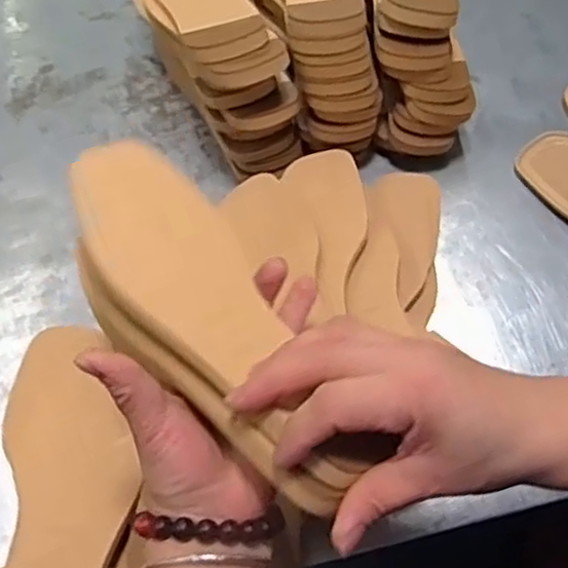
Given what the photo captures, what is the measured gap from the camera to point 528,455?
31.7 cm

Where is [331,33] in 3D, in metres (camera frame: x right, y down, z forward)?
(0.039, -0.199, 0.562)

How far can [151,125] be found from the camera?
67.1cm

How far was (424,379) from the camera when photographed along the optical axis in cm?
31.3

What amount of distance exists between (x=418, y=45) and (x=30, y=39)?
0.367 meters

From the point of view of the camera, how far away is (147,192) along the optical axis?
16.00 inches

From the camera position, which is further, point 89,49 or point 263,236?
point 89,49

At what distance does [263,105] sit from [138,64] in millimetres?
168

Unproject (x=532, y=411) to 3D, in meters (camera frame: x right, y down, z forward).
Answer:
(0.115, 0.059, 0.316)

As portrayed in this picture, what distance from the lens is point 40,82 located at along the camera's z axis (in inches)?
27.08

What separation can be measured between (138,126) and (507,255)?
1.151 ft

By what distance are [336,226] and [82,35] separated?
323mm

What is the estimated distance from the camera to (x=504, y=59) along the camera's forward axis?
669 millimetres

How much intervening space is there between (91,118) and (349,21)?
10.06 inches

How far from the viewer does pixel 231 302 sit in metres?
0.388

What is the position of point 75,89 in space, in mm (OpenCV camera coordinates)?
(-182, -177, 685)

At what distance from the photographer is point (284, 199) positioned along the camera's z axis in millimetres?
578

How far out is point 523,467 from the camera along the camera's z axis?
318mm

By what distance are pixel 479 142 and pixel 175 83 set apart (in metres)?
0.288
